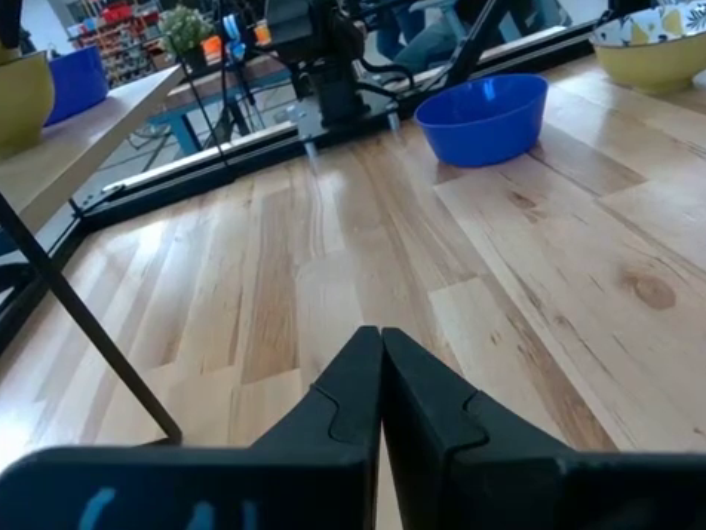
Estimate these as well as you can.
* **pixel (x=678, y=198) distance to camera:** 32 cm
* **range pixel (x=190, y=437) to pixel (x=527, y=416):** 18 cm
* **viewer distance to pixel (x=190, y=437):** 27 cm
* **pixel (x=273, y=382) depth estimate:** 29 cm
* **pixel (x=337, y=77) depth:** 57 cm
